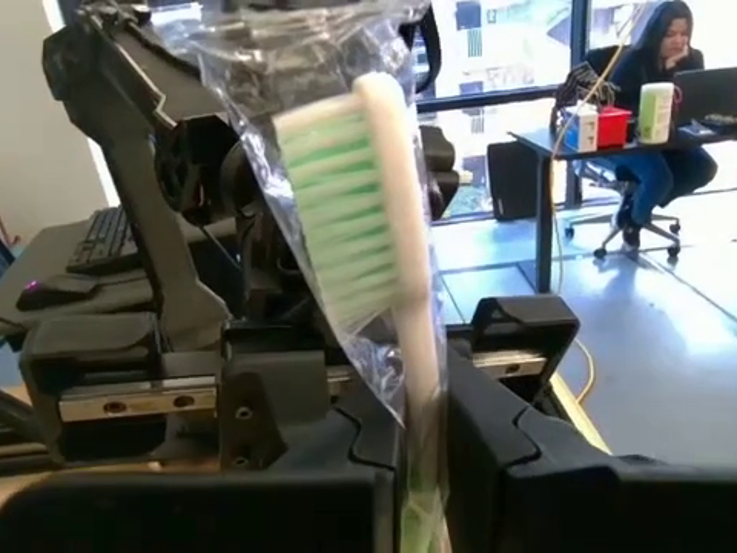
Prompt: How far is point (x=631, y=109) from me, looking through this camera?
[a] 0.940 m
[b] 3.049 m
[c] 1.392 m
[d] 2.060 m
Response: [d]

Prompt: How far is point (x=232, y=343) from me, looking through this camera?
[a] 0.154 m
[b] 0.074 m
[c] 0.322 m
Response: [a]

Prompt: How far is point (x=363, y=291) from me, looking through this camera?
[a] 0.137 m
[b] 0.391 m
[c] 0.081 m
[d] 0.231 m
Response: [c]

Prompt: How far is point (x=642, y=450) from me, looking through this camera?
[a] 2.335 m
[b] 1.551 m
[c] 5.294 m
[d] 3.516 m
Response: [b]

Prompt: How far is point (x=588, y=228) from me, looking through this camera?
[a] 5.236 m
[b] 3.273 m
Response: [b]

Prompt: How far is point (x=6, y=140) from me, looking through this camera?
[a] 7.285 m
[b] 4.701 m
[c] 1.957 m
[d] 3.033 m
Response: [d]

